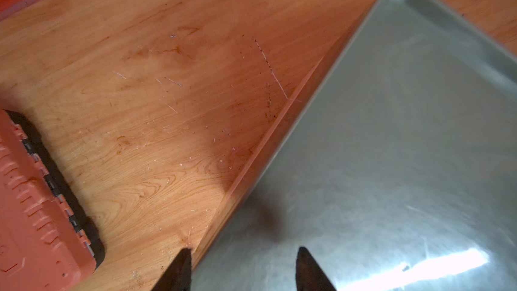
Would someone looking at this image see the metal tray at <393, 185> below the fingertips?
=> No.
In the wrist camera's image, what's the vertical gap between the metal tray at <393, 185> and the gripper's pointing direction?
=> Moving 2.2 cm up aligns it.
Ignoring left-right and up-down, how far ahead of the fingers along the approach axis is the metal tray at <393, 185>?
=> 2.4 cm in the pointing direction.
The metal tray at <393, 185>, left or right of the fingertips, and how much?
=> Around 7.9 cm right.
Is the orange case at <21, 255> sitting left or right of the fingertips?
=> The orange case at <21, 255>? left.
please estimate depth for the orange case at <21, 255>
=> Its depth is about 28.2 cm.
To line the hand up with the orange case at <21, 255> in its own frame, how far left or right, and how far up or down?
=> You'd move 30.8 cm left and 16.9 cm down.
